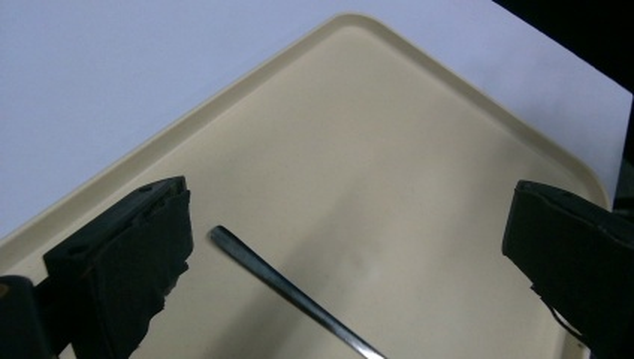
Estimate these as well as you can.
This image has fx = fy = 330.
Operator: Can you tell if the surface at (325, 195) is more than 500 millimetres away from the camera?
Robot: No.
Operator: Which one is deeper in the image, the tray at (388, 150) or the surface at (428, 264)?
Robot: The tray at (388, 150).
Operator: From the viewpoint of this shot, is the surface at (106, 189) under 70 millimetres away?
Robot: No.
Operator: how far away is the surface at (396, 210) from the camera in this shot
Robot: 212 millimetres.
